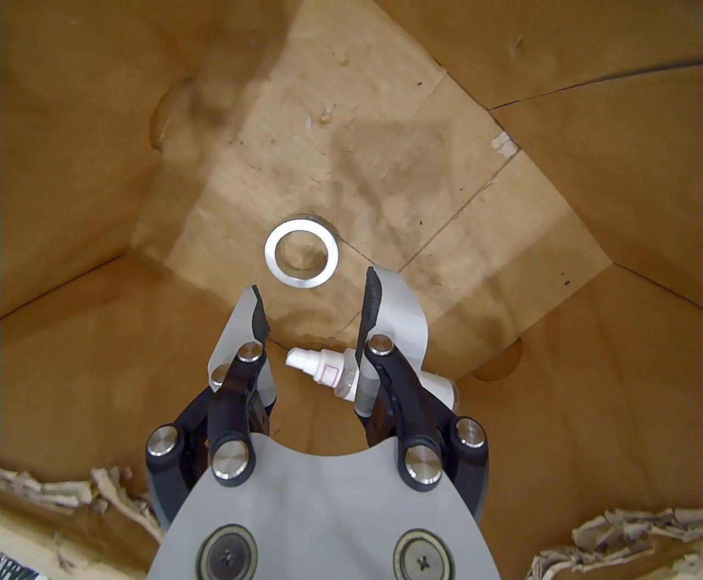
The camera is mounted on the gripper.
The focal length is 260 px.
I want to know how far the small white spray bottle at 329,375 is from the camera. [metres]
Maybe 0.201 m.
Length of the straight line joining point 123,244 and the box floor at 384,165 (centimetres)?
Best guess: 19.2 cm.
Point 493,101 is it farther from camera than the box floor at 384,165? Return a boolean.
False
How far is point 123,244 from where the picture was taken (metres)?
I'd say 0.188 m.
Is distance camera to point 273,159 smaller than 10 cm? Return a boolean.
False
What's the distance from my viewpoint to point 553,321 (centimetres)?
It's 19.5 cm away.
